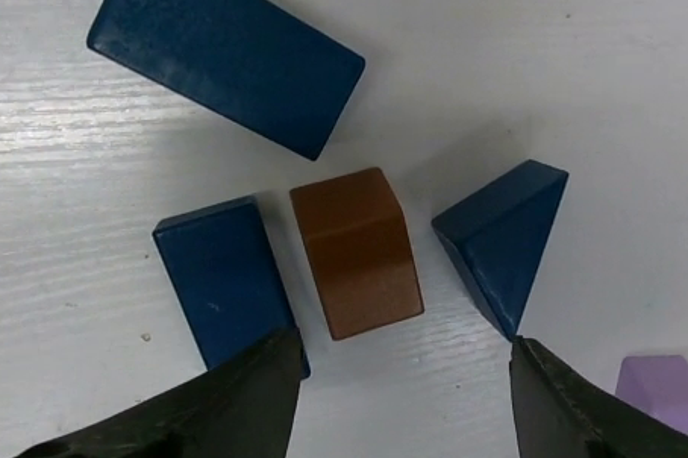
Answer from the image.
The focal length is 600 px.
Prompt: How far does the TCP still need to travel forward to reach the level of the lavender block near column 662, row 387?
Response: about 35 mm

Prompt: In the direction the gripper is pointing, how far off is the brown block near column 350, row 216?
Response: about 41 mm

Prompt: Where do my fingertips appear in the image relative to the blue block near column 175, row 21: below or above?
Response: below

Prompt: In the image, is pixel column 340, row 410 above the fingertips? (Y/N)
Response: N

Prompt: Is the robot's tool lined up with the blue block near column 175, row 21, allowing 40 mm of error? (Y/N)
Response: N

